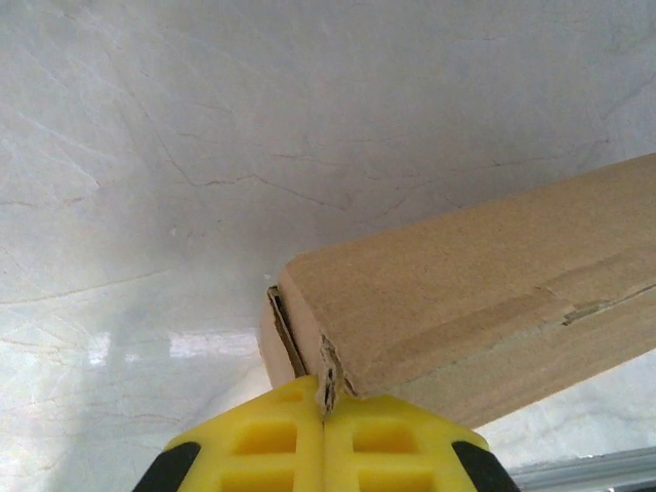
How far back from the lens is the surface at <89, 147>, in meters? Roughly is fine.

0.21 meters.

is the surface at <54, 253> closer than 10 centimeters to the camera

No.

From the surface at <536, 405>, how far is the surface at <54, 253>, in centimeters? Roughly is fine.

37 centimeters.

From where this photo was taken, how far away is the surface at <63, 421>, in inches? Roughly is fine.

9 inches.

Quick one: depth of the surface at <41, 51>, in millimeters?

192 millimeters.

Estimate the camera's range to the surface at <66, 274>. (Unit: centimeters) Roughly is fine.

22 centimeters.

